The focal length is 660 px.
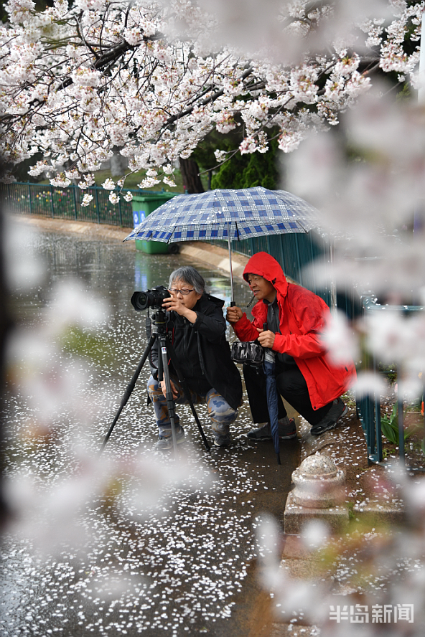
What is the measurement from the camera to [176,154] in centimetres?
807

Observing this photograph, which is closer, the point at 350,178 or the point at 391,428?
the point at 350,178

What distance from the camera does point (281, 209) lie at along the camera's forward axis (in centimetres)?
420

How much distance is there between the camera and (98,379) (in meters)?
6.30

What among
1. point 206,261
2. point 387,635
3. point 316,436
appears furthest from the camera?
point 206,261

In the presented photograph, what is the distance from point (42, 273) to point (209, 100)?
7.15 m

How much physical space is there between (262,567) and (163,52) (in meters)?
4.89

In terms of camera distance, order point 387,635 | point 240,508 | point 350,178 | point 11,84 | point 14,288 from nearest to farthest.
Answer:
point 350,178 → point 387,635 → point 240,508 → point 11,84 → point 14,288

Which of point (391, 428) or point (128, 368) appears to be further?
point (128, 368)

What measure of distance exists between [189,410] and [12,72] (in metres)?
3.58

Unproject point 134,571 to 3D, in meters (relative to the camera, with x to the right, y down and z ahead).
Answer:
(-0.36, 1.16, 3.01)

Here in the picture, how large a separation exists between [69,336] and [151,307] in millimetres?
4387

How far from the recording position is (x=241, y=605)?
271 cm

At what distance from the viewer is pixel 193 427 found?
195 inches

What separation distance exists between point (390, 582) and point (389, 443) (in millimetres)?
1064

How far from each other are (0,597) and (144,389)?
3325 millimetres

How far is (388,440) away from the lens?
3730mm

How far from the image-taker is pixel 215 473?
4023 millimetres

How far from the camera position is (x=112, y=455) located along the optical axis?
4434 millimetres

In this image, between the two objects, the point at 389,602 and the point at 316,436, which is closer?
the point at 389,602

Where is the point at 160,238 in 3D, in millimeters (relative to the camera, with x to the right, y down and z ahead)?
(-353, -542, 4457)

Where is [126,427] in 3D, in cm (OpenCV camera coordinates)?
(-65, 83, 496)

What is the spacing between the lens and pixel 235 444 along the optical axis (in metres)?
4.53
